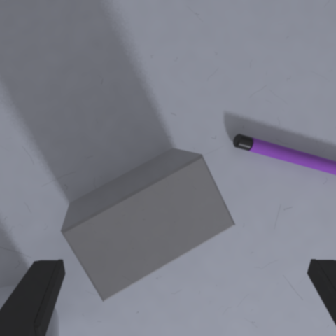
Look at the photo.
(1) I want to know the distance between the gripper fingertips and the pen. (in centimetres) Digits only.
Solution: 11.5
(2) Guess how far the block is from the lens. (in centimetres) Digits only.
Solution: 12.7
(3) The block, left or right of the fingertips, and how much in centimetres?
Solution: 1.4 left
